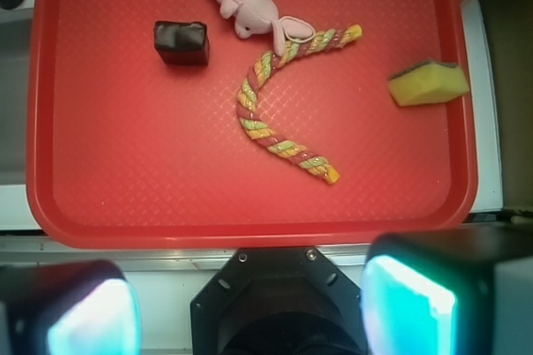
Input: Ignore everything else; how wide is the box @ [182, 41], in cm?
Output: 4.2 cm
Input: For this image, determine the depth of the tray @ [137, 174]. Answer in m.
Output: 0.281 m
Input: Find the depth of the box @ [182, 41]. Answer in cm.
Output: 24.3 cm
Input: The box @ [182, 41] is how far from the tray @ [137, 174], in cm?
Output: 12.2 cm
